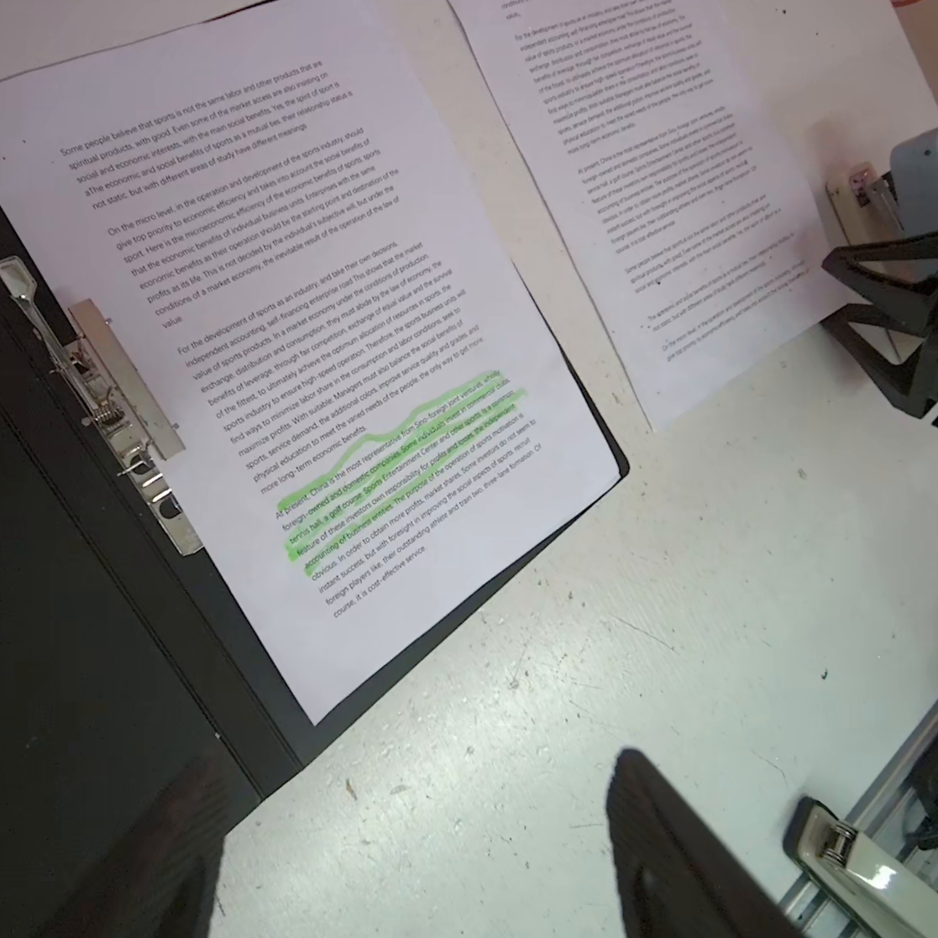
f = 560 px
Along the gripper's pointing direction, the silver clip near (93,365) lies ahead of the fingertips by 180 mm.
To line the gripper up with the silver clip near (93,365), it needs to move 135 mm to the left.
In the tool frame, the silver clip near (93,365)'s up/down displacement from the approach line is 16 mm up.
